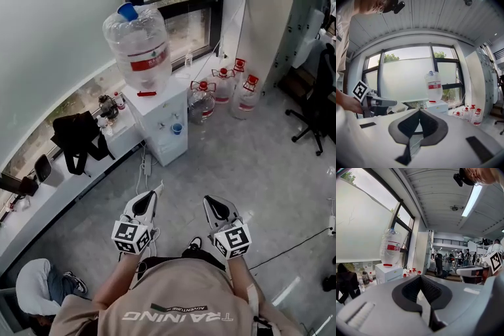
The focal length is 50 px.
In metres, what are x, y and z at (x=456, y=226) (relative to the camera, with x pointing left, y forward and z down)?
(-2.137, 2.261, -1.497)

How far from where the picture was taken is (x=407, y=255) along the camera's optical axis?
1859mm

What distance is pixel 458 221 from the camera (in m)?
1.828

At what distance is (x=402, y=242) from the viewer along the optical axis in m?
1.783

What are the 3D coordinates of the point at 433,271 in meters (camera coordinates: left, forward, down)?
(-0.703, 2.418, 1.000)

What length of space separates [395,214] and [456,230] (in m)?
3.222

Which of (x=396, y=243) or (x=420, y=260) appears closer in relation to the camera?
(x=396, y=243)

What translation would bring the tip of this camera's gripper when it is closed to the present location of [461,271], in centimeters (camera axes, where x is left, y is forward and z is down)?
(-13.5, 2.6, 1.9)

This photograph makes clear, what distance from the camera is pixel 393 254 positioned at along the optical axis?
551 mm

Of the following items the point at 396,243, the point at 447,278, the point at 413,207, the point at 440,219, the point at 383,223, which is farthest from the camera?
the point at 440,219

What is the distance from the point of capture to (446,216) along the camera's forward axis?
6.009ft

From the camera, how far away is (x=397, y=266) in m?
0.673

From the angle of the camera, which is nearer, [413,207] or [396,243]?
[396,243]

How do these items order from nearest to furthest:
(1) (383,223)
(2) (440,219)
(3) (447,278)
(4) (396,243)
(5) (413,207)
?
(4) (396,243)
(1) (383,223)
(5) (413,207)
(3) (447,278)
(2) (440,219)

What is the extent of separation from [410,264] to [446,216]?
265.2cm

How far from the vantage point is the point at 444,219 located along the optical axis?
2.012 m

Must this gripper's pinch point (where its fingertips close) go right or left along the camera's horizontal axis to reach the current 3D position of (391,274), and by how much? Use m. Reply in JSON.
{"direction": "left", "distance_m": 0.336}

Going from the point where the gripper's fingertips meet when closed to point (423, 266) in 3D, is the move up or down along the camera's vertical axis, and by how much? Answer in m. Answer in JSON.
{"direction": "down", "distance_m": 0.443}

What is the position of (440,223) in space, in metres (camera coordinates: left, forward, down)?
(-1.161, 2.493, -1.643)

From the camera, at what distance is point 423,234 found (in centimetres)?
170.1

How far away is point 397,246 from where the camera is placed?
0.581 m

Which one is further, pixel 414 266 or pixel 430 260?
pixel 430 260

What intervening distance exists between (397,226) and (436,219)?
2.004 m

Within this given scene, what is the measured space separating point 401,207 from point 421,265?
2055mm

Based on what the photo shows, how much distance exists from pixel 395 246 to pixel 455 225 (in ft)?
10.583

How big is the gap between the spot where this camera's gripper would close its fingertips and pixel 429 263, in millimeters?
2739

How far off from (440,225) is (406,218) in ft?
6.821
